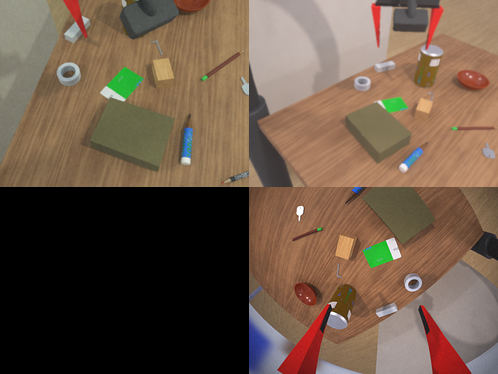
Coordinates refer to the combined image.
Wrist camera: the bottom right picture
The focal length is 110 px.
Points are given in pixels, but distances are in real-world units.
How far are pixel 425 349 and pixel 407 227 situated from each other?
0.59 meters

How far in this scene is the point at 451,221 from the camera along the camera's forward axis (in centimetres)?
19.8

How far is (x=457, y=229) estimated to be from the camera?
0.675ft

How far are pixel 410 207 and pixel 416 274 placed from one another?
0.573 ft

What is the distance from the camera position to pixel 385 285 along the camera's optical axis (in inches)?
12.32

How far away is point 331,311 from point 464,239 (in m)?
0.39

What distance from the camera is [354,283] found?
12.56 inches

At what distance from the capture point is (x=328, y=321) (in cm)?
23.5

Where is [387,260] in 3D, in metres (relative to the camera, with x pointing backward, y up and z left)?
(-0.273, 0.052, -0.034)

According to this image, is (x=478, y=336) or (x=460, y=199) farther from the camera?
(x=478, y=336)

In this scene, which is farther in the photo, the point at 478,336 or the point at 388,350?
the point at 388,350

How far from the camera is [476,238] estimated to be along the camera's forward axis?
20.5cm

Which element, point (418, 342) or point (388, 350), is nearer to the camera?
point (418, 342)

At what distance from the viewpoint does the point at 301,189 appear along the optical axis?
0.18 m

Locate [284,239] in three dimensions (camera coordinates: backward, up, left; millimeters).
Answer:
(-257, 134, 301)

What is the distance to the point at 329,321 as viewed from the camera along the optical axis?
23.4 cm

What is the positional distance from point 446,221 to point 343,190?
0.27 m
